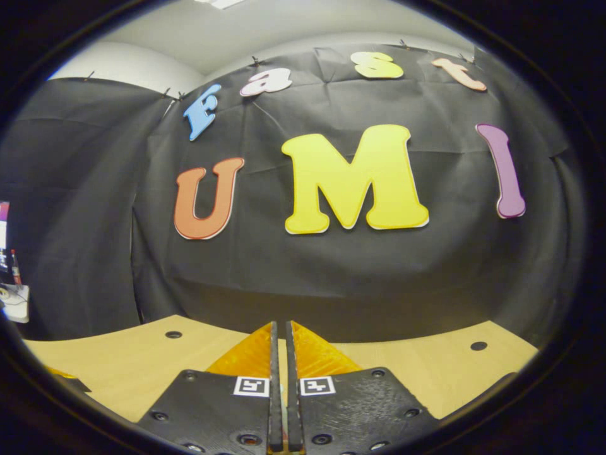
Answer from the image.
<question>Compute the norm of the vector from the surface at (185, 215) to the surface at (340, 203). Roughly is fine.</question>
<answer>0.55 meters</answer>
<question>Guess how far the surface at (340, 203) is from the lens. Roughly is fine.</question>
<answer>0.49 meters</answer>
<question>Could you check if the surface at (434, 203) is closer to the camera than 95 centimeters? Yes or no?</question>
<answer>Yes</answer>
